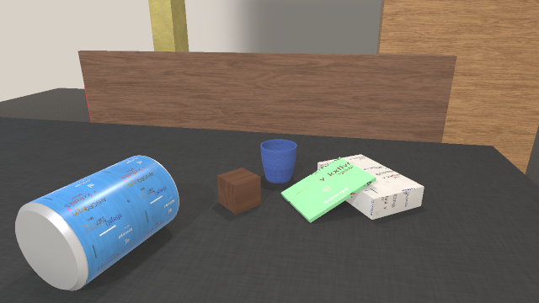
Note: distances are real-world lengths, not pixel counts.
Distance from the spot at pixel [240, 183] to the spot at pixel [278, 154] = 8 centimeters
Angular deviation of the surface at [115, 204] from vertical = 39 degrees
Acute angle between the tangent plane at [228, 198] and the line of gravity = 0 degrees
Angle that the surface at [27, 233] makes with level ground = 90 degrees
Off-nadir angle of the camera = 69 degrees
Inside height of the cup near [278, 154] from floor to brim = 4 centimeters
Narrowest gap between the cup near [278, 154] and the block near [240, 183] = 4 centimeters
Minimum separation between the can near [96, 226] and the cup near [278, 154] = 13 centimeters
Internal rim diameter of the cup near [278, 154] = 4 centimeters
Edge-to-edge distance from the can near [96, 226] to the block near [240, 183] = 6 centimeters
